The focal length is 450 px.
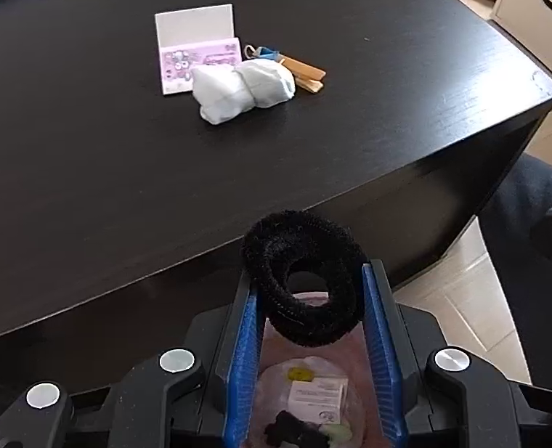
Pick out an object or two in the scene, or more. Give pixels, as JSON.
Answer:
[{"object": "black fuzzy ring", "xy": [303, 288]}]

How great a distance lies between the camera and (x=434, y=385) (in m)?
0.076

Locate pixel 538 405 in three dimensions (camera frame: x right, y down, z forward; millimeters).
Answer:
(49, 37, 71)

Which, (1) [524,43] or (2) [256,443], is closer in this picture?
(2) [256,443]

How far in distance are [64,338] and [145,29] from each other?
0.889 ft

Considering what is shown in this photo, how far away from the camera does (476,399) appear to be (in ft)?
0.221

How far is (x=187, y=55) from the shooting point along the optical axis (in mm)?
323

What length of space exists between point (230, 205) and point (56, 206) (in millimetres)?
116

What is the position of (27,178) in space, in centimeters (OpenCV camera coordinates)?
(-17.4, -2.7, 27.8)

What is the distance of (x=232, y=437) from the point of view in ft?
0.239

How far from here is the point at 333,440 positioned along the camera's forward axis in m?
0.522

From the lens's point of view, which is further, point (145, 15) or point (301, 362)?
point (301, 362)

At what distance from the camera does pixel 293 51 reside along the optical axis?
1.165 feet

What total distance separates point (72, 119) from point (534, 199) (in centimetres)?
44.7

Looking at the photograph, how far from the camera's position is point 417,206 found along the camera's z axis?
414mm

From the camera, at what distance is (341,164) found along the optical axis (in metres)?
0.296

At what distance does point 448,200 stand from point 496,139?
106 mm

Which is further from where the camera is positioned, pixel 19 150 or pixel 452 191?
pixel 452 191
